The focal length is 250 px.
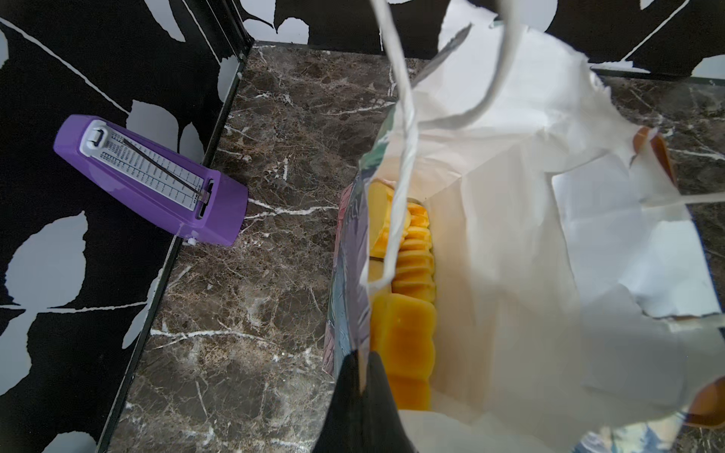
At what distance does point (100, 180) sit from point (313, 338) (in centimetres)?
28.9

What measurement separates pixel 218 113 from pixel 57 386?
1.496ft

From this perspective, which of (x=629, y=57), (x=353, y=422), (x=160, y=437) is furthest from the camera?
(x=629, y=57)

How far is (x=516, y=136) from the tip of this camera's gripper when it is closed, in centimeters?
14.5

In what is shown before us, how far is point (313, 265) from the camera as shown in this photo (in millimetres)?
377

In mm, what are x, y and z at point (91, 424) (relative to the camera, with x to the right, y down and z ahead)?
(-370, 270, 355)

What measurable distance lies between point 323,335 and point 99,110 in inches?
15.36

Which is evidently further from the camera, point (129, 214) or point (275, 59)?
point (275, 59)

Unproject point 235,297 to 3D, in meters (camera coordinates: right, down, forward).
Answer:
(-0.175, 0.105, 0.370)

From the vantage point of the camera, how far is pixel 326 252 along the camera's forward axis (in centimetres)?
38.1

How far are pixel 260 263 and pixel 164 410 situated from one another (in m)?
0.209

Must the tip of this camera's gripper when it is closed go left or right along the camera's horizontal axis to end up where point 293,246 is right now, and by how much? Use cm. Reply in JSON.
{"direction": "left", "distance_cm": 9.5}

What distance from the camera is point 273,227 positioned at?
1.304 ft

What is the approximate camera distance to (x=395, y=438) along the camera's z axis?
0.060 metres

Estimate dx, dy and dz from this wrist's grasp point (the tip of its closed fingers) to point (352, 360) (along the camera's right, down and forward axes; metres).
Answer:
(-0.001, -0.008, -0.013)

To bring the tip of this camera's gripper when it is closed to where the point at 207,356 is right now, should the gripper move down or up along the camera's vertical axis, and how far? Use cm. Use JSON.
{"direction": "down", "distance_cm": 12.5}

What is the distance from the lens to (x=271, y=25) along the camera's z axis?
0.506 meters

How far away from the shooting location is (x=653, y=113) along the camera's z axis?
422mm

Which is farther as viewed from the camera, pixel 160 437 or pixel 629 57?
pixel 629 57

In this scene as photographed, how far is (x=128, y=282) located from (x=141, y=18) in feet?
1.159

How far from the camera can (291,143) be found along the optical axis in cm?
44.1

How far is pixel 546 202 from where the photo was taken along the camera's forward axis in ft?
0.474

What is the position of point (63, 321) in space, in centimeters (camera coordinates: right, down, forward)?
(-35.7, 11.6, 31.0)

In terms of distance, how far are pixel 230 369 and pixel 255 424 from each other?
0.236 ft

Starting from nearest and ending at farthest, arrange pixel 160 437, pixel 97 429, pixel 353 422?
1. pixel 353 422
2. pixel 160 437
3. pixel 97 429

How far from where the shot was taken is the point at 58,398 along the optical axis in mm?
314

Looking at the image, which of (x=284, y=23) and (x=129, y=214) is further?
(x=284, y=23)
